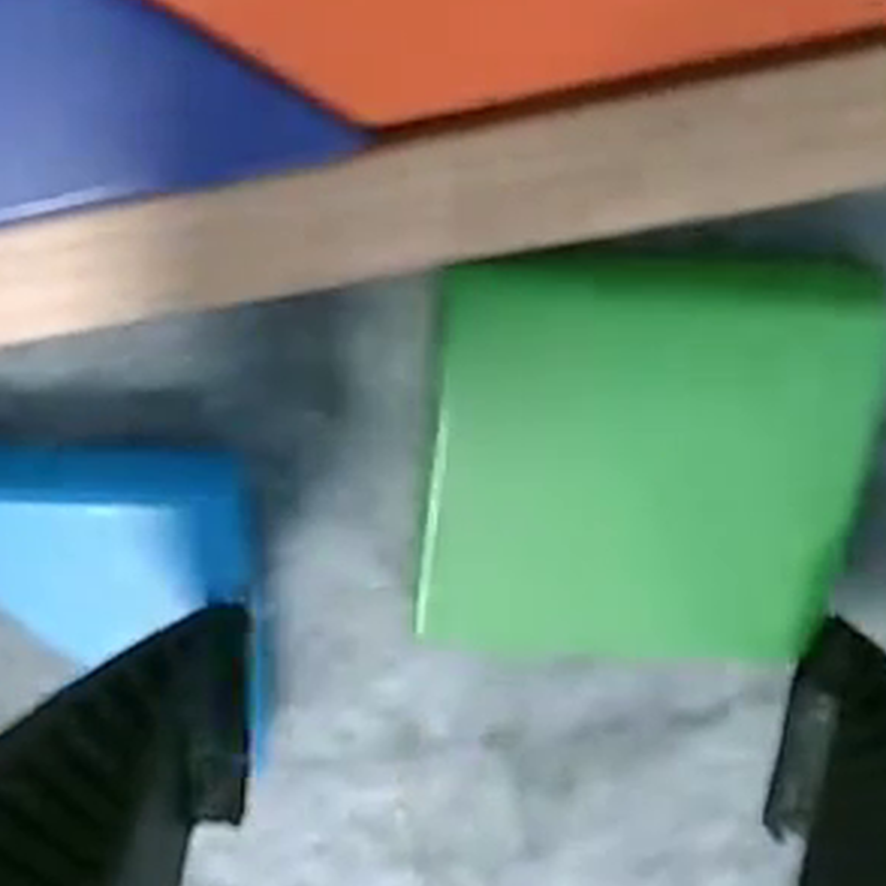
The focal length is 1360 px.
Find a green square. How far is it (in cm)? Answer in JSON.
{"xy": [655, 423], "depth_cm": 11.0}
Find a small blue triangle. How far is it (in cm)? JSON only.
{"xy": [100, 543], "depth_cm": 12.1}
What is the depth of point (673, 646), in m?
0.120
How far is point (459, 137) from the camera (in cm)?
10.1
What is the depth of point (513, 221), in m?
0.103
